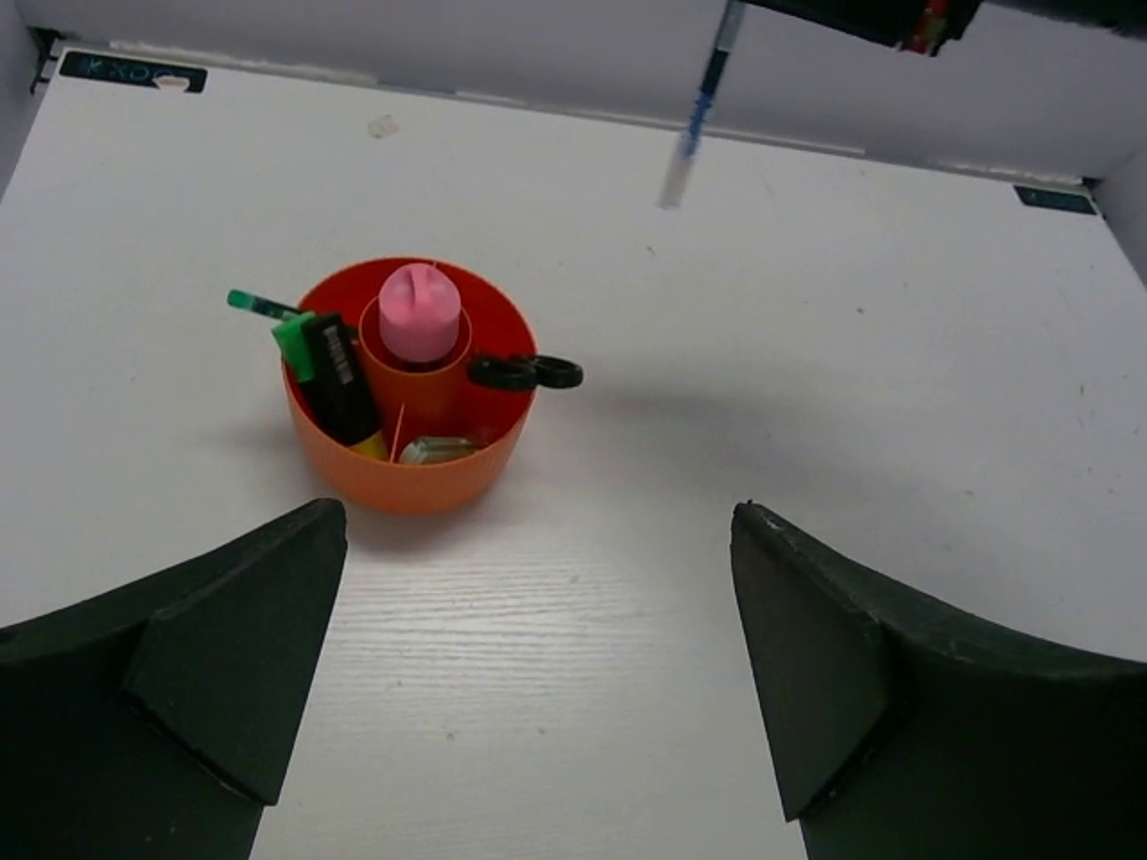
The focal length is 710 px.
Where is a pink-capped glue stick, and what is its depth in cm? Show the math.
Pixel: (420, 303)
Edges: (419, 264), (419, 369)
Apparent size = 369 - 264 = 105 px
Actual size ≈ 5.8 cm
Distance = focal length × actual size / apparent size = 710 × 5.8 / 105 = 39.2 cm
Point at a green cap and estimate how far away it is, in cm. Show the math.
Pixel: (289, 332)
Edges: (293, 318), (293, 373)
Apparent size = 373 - 318 = 55 px
Actual size ≈ 3.1 cm
Distance = focal length × actual size / apparent size = 710 × 3.1 / 55 = 40.0 cm
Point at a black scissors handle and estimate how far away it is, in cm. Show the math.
Pixel: (520, 371)
Edges: (468, 373), (583, 373)
Apparent size = 583 - 468 = 115 px
Actual size ≈ 6.3 cm
Distance = focal length × actual size / apparent size = 710 × 6.3 / 115 = 38.9 cm
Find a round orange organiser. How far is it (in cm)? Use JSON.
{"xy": [432, 402], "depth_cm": 40.2}
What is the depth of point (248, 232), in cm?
54.8
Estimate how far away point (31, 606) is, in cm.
39.3
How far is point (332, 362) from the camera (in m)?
0.387
